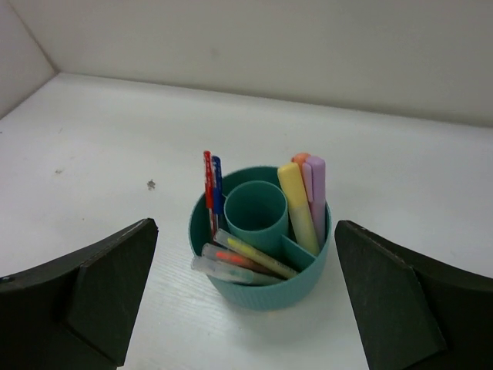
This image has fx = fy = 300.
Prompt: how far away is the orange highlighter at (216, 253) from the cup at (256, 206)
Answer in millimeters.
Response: Approximately 76mm.

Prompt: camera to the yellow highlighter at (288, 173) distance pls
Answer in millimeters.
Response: The yellow highlighter at (288, 173) sits about 294mm away.

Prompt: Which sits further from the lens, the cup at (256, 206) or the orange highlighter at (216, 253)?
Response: It would be the cup.

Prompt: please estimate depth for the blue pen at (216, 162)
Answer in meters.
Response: Roughly 0.333m.

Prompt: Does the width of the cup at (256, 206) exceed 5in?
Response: No

